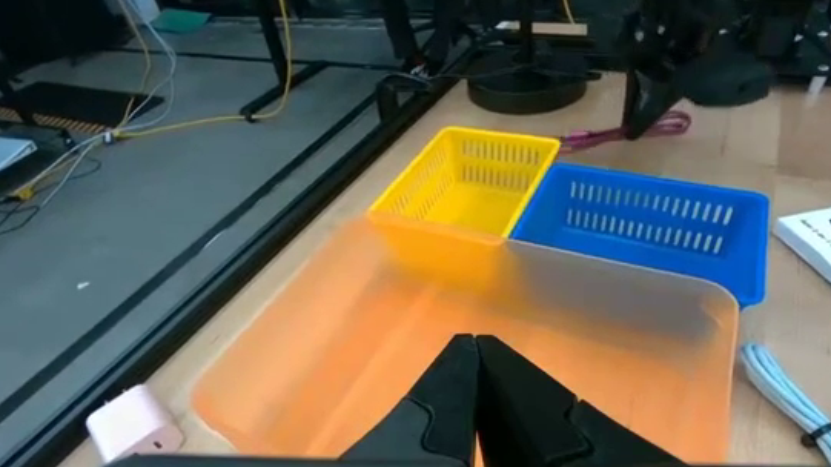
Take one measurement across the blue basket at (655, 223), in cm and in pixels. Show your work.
Physical size ~ 15.6 cm
Opposite edges: (539, 187), (766, 254)
Apparent size = sqrt((766 - 539)**2 + (254 - 187)**2) = 237 px
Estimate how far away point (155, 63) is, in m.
3.96
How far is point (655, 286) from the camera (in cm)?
29.9
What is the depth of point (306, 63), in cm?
344.0
